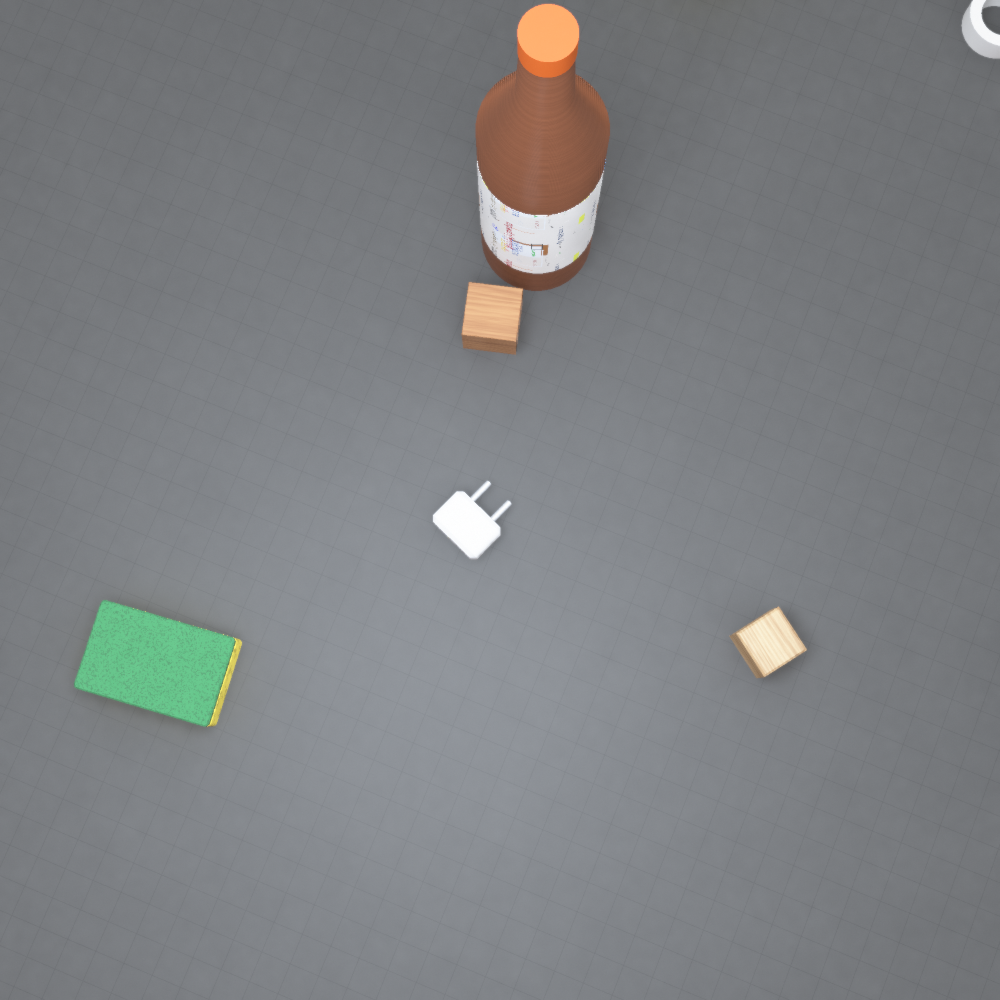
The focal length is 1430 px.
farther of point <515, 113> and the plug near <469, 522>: The plug near <469, 522>.
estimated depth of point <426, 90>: 1008 mm.
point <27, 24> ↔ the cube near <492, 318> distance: 402 mm.
